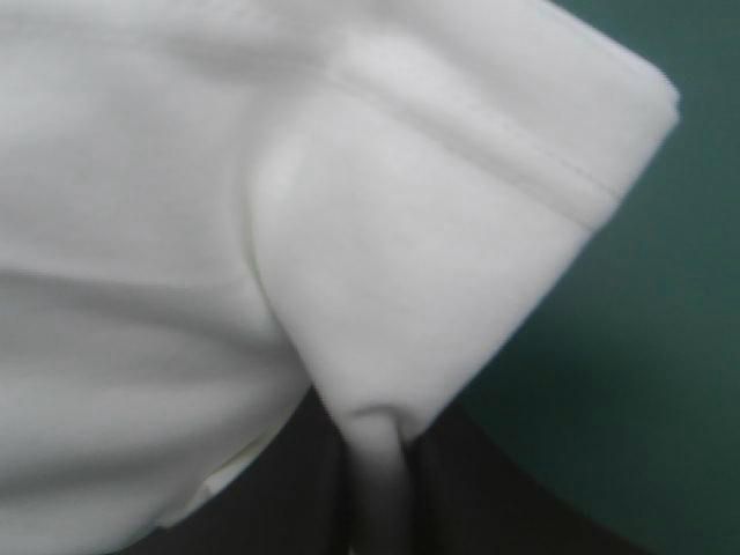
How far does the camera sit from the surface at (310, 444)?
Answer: about 85 millimeters
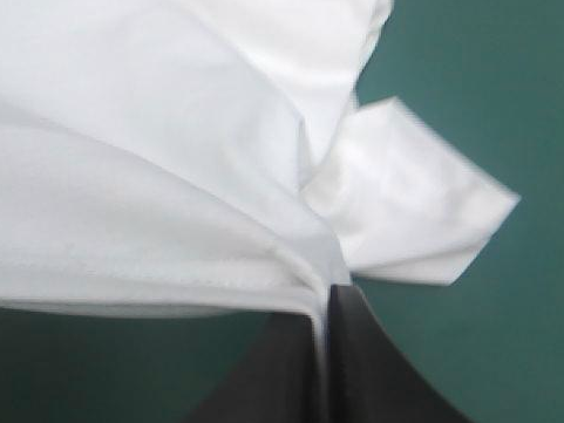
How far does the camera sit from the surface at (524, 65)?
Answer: about 303 millimeters
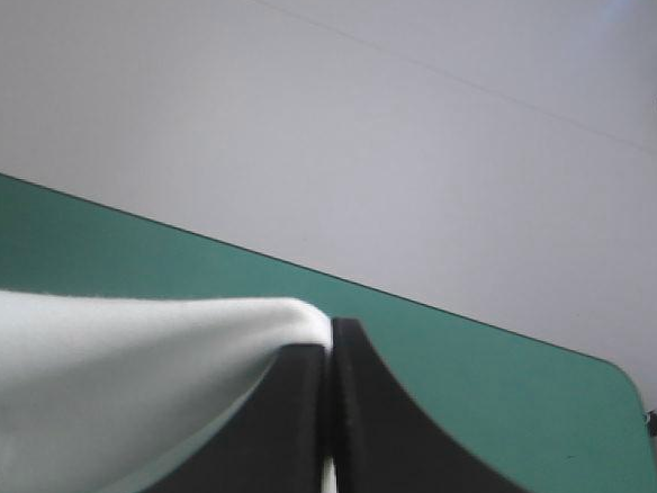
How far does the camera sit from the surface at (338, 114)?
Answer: about 615 millimeters
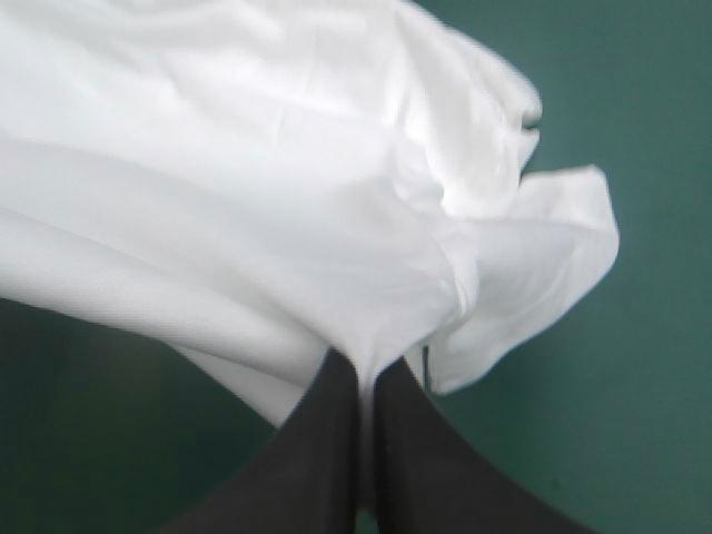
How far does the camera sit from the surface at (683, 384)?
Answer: about 269 millimeters
